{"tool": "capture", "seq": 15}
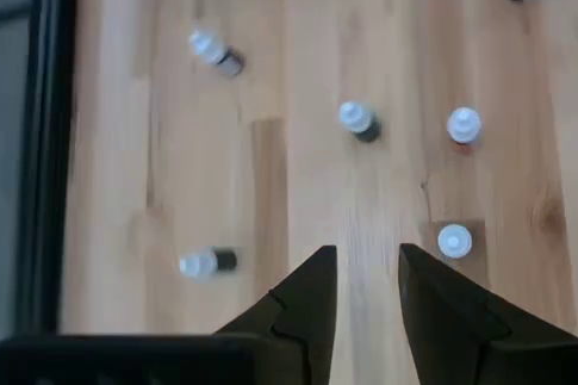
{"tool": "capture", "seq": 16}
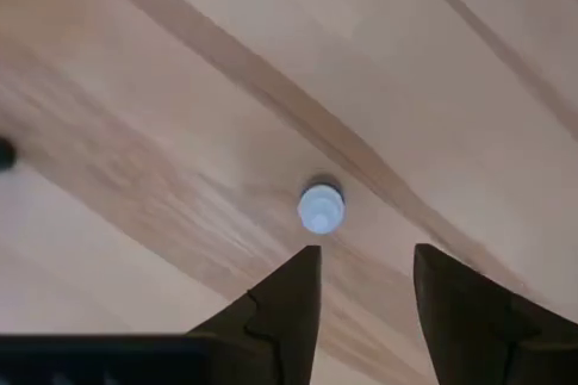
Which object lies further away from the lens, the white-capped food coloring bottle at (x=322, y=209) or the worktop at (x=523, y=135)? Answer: worktop
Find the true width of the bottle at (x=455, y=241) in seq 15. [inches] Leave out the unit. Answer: 0.7
